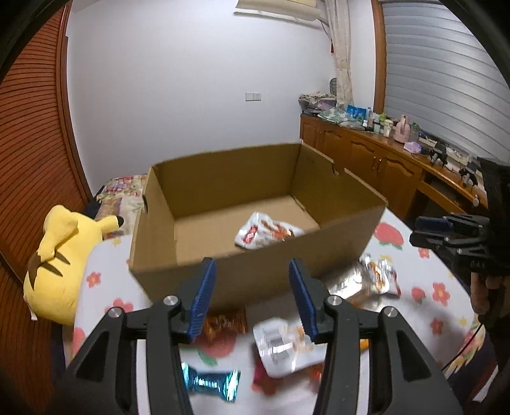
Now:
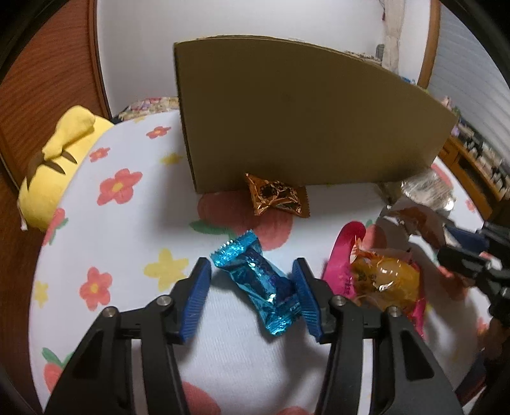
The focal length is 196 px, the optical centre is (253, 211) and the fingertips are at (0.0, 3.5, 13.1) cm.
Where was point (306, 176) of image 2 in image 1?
[248, 294]
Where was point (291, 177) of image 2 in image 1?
[236, 299]
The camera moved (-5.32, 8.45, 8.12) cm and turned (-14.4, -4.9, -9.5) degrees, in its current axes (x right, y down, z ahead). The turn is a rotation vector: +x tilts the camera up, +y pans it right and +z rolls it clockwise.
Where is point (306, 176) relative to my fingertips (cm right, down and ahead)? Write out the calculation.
In image 1: (248, 294)
Lens distortion: too large to triangulate
Estimated depth ~ 16.6 cm
Right of the camera ~ 4.6 cm
Down from the camera ~ -3.1 cm
From the fingertips = (right, down, depth) - fingertips = (4.6, -3.1, 16.6) - (0.0, 3.5, 13.1) = (4.6, -6.6, 3.5) cm
Between the fingers? no
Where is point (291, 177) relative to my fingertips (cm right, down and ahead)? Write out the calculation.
In image 1: (236, 299)
Lens distortion: too large to triangulate
Estimated depth ~ 16.5 cm
Right of the camera = (x - centre x) * depth / focal length = (291 - 253) * 16.5 / 196 = 3.2 cm
Down from the camera = (y - centre y) * depth / focal length = (177 - 211) * 16.5 / 196 = -2.9 cm
From the fingertips = (right, down, depth) - fingertips = (3.2, -2.9, 16.5) - (0.0, 3.5, 13.1) = (3.2, -6.4, 3.4) cm
Between the fingers? no
